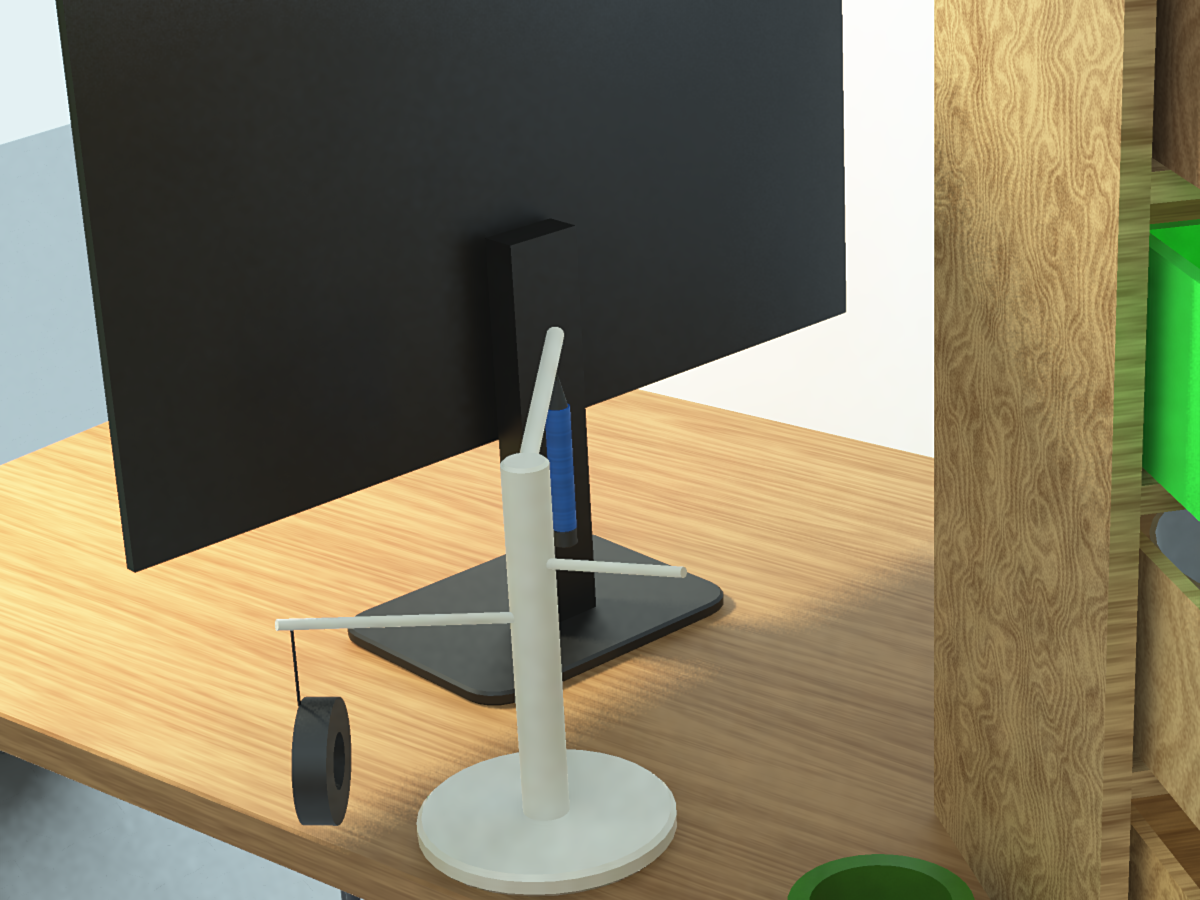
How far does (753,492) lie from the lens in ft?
6.470

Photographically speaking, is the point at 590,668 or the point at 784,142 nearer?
the point at 590,668

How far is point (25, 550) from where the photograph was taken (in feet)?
6.350

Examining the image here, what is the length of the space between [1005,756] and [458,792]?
1.123 feet

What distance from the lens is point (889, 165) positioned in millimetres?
1957

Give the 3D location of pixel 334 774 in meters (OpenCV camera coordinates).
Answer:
(-0.147, 0.180, 1.450)

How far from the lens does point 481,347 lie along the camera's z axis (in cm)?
168.1

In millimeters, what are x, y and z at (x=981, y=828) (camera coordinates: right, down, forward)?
(209, 207, 1428)

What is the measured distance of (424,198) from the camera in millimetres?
1619

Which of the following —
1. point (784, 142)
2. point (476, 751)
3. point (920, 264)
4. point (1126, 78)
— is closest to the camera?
point (1126, 78)

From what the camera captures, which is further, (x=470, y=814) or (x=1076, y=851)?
(x=470, y=814)

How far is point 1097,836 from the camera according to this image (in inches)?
48.89

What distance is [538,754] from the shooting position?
4.874ft

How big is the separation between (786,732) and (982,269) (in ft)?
1.344

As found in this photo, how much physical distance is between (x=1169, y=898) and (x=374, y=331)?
634 mm

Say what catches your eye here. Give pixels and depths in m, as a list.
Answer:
- marker [561, 468]: 1.581 m
- monitor [431, 252]: 1.633 m

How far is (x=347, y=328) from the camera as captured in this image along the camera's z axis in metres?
1.603

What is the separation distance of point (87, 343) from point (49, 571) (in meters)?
3.009
